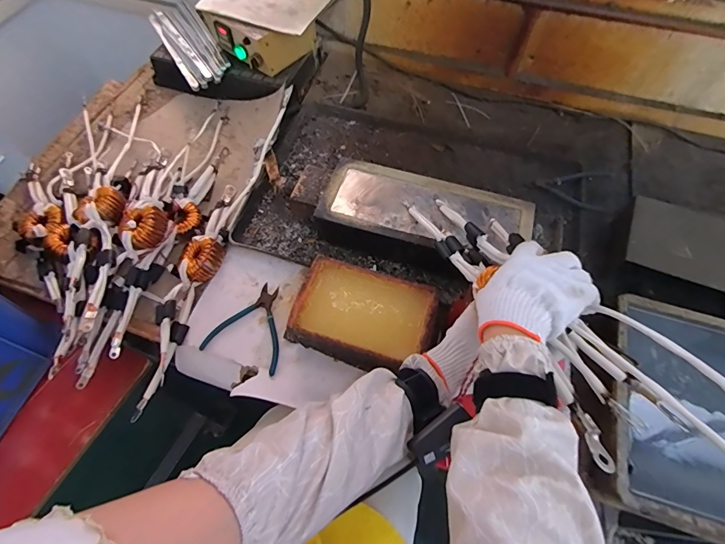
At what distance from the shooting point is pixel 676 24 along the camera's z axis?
75.0cm

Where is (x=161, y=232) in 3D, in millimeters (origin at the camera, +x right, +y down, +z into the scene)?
(-349, -68, 672)

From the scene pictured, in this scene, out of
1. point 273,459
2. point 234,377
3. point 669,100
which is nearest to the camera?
point 273,459

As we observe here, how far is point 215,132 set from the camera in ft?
2.85

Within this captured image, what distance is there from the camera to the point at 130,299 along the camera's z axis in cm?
63.2

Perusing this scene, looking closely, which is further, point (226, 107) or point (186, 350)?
point (226, 107)

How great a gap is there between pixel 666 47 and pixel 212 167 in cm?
94.3

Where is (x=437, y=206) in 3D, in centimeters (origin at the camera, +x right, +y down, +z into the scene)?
(12.5, -10.8, 64.6)

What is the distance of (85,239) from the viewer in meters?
0.61

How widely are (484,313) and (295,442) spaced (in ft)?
0.68

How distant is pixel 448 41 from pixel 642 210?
1.887ft

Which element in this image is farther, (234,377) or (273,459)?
(234,377)

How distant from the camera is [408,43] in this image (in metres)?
0.95

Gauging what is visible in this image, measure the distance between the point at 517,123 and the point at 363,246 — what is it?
0.49 metres

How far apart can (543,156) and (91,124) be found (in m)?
0.98

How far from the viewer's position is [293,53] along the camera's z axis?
87.0 cm

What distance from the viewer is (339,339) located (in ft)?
1.81

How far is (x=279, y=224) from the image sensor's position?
726 mm

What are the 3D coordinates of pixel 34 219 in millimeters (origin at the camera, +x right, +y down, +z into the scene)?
(-601, -96, 709)

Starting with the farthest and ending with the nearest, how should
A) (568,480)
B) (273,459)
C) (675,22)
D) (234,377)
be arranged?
(675,22) → (234,377) → (273,459) → (568,480)

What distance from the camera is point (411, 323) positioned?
21.93 inches

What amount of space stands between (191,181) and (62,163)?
0.938ft

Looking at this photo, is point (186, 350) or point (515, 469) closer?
point (515, 469)
